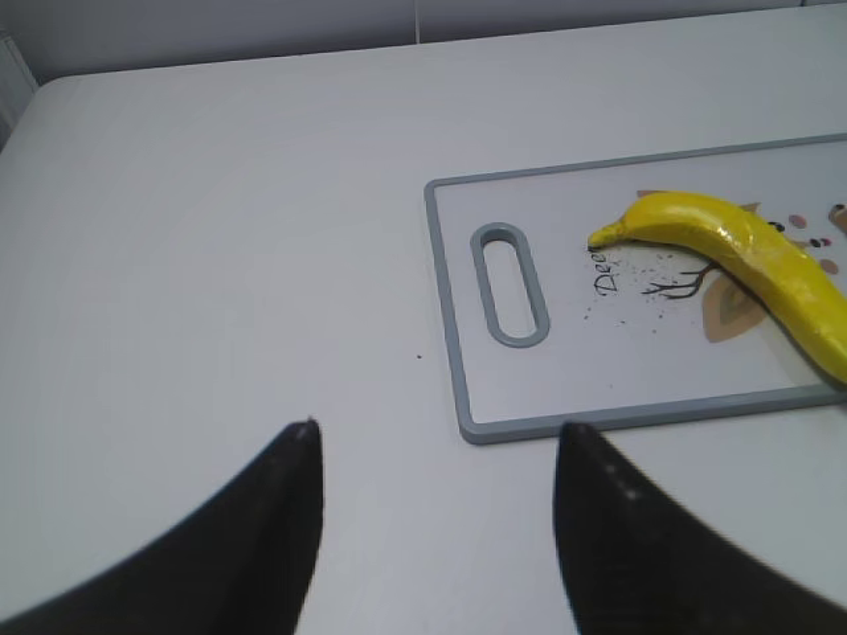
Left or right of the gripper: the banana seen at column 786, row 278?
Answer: right
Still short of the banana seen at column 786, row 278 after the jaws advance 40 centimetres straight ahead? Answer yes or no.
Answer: no
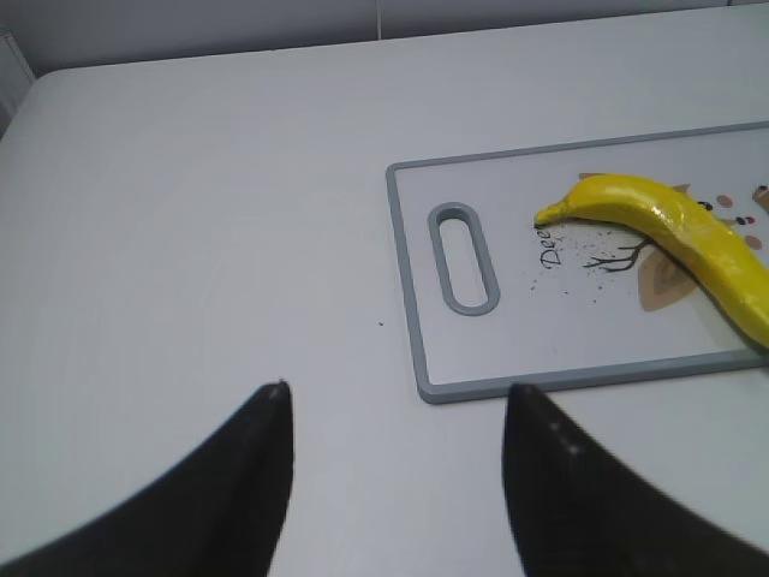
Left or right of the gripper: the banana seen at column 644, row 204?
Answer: right
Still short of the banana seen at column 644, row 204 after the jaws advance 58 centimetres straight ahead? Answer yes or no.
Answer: no
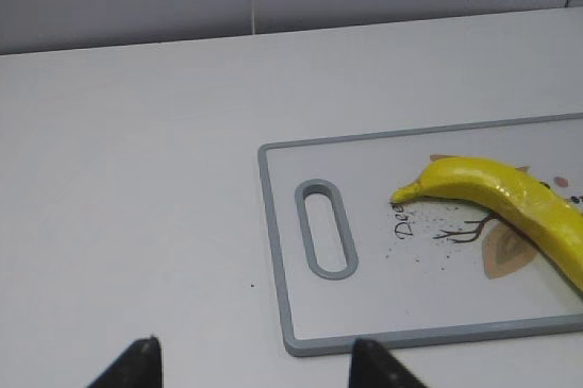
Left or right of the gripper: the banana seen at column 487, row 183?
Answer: right
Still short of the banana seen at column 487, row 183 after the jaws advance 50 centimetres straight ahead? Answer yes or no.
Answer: no
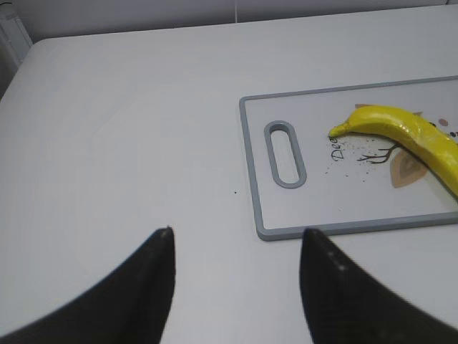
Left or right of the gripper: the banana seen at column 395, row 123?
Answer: right
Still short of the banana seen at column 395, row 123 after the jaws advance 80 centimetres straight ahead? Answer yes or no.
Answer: no
